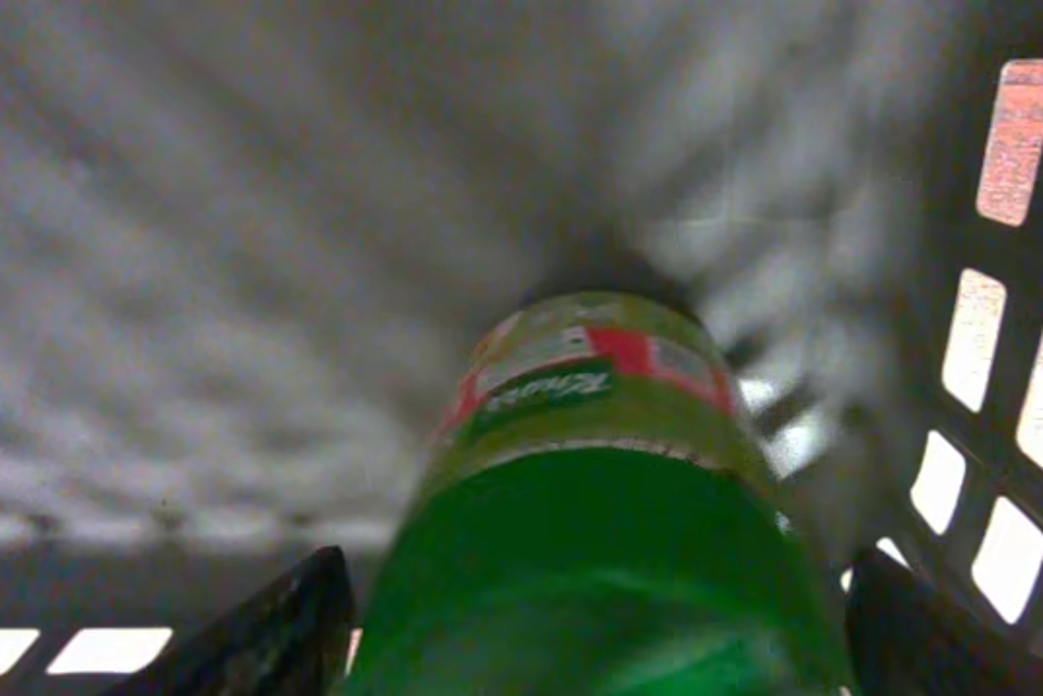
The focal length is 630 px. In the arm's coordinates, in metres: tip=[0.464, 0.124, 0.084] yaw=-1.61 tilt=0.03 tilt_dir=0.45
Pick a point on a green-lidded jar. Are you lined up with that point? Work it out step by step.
Green-lidded jar: pixel (593, 448)
Spot straight below the gripper: (611, 391)
Offset right in the picture ≈ -0.002 m
Offset up in the picture ≈ 0.024 m (measured parallel to the ground, though from here the point appears below the landing spot)
Picture right, in the arm's axes = (cos(yaw), sin(yaw)) = (cos(-1.61), sin(-1.61)) = (-0.039, -0.999)
Picture up, in the arm's axes = (-sin(yaw), cos(yaw)) = (0.999, -0.039)
Move = offset right × picture right + offset up × picture up = -0.002 × (-0.039, -0.999) + 0.024 × (0.999, -0.039) = (0.024, 0.001) m
Goal = tip + move = (0.464, 0.124) + (0.024, 0.001) = (0.488, 0.125) m
Length of the move = √(0.024² + 0.001²) = 0.024 m
Lined up (within 0.02 m)? 0.024 ≥ 0.02, so no
